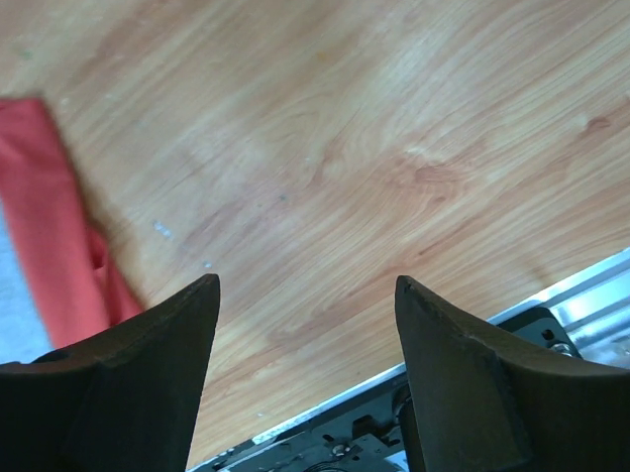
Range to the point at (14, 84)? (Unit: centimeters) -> 18.1 centimeters or so.
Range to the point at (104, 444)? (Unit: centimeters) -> 6.7 centimeters or so.
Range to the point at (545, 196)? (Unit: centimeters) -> 21.3 centimeters or so.
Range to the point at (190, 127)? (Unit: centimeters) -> 19.3 centimeters or so.
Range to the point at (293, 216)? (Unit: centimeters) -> 21.9 centimeters or so.
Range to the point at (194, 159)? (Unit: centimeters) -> 20.1 centimeters or so.
